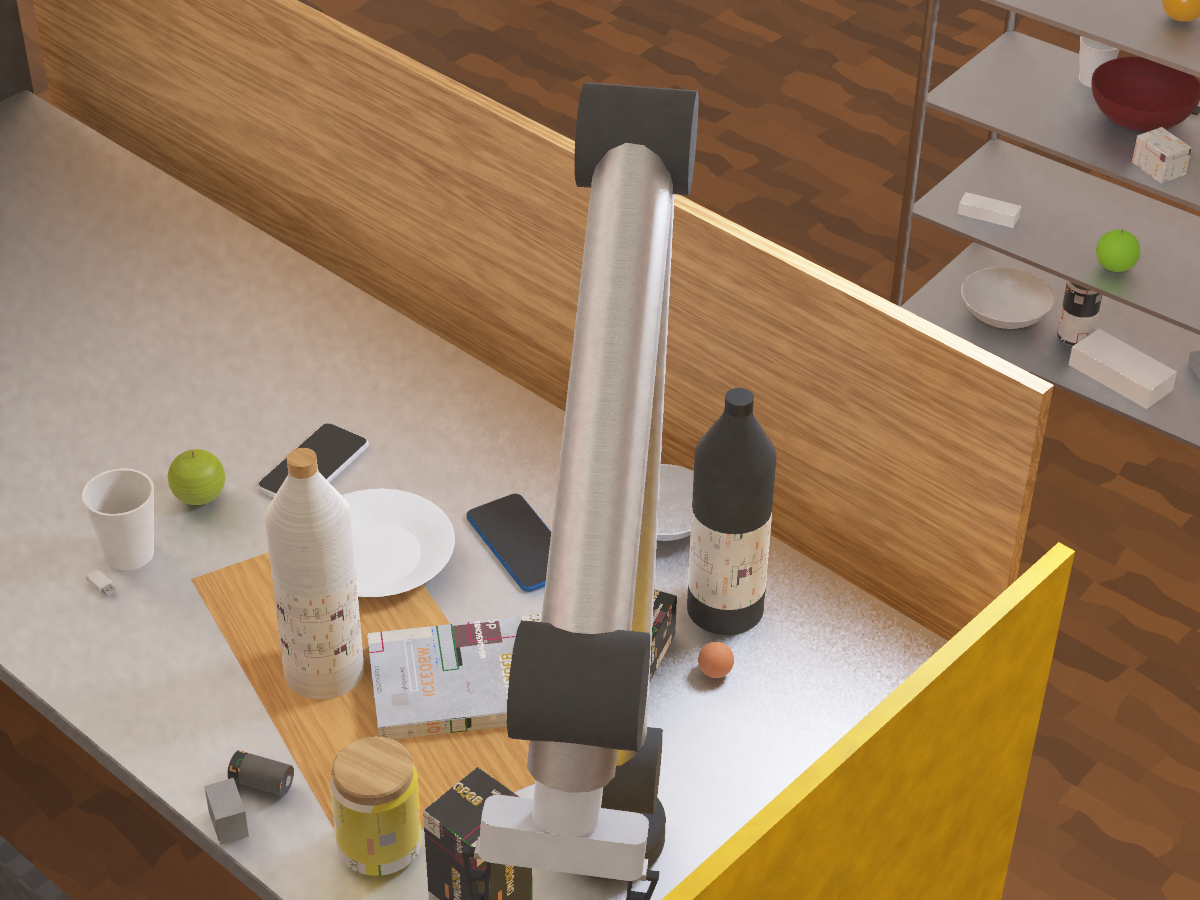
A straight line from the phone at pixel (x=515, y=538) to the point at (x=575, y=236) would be 0.38 metres long.
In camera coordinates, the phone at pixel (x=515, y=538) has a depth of 2.53 metres.
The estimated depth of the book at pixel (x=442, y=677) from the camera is 2.33 metres.
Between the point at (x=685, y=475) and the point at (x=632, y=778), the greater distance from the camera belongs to the point at (x=685, y=475).
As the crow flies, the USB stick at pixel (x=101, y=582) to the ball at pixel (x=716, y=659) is 0.71 metres.
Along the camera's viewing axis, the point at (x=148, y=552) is 2.49 metres out.
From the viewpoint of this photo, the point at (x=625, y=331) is 1.64 metres away.
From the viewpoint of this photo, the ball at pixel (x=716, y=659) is 2.34 metres away.
